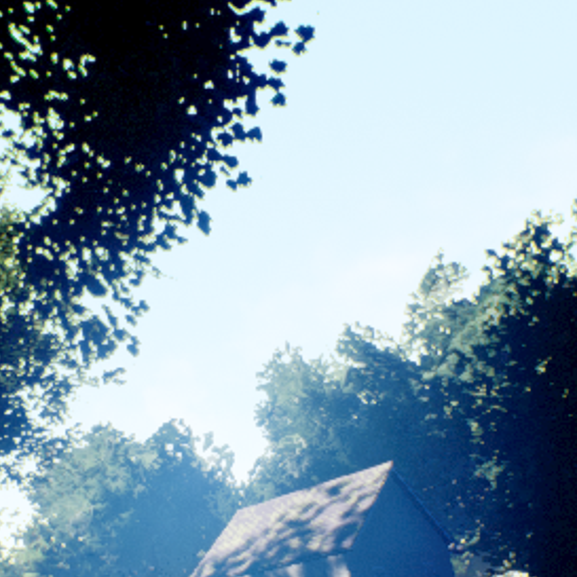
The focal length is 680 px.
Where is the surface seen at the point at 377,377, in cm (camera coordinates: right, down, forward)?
(992, 994, 7633)

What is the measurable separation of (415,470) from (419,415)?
7298 mm

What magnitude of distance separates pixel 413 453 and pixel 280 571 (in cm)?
4488

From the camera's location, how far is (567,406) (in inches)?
421

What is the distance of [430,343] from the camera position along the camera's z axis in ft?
255

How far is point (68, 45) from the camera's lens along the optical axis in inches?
389

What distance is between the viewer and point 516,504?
1098 cm

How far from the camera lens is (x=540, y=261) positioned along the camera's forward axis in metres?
10.6

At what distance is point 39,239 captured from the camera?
1260cm

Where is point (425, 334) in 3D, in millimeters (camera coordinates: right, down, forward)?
(14958, 5253, 76045)

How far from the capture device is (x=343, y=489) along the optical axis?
3513cm

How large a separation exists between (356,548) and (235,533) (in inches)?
386

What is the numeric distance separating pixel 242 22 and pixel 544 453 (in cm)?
840

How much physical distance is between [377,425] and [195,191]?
218 ft

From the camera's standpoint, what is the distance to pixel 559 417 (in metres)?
10.4

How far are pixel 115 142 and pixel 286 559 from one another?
2467 centimetres

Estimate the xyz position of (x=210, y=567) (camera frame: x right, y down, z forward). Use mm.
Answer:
(-4241, 15253, 35076)

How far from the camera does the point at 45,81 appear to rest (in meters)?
14.0
